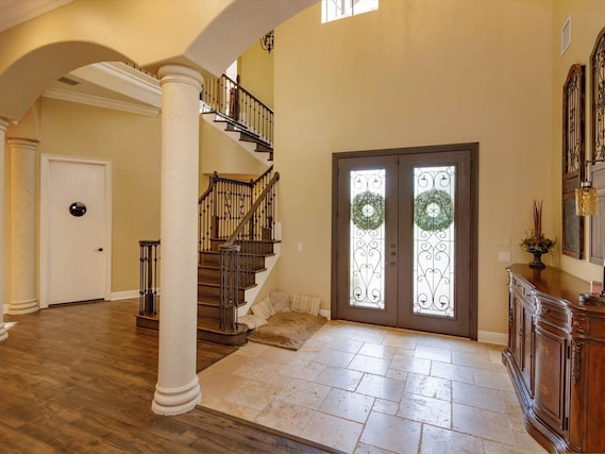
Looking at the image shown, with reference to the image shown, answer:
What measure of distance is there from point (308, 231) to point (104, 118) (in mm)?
4098

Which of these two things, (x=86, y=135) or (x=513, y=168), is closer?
(x=513, y=168)

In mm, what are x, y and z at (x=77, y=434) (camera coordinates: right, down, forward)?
(-1529, 1409, 2174)

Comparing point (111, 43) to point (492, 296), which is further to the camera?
point (492, 296)

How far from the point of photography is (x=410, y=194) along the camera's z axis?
424 centimetres

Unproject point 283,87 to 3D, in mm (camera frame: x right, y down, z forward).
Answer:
(-304, -2229, 5081)

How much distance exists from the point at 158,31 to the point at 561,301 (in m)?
3.28

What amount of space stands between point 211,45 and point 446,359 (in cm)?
369

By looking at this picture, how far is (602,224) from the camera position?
2.33 meters

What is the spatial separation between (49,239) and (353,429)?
18.0 ft

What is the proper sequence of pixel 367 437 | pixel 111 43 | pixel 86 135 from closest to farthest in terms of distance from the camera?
pixel 367 437 < pixel 111 43 < pixel 86 135

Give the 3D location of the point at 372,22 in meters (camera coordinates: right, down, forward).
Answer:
(0.99, -2.86, 4.43)

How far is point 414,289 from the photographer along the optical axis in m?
4.22

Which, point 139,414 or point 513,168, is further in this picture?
point 513,168

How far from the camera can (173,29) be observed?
229 centimetres

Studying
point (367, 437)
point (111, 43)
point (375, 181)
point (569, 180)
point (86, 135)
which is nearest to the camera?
point (367, 437)

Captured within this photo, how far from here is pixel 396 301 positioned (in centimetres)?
430

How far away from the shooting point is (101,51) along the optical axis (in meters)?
2.79

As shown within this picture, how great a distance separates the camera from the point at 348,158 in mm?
4604

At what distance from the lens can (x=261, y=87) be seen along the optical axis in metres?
9.11

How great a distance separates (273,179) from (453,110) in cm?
269

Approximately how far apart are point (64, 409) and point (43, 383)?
607mm

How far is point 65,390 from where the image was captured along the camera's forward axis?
2701 millimetres
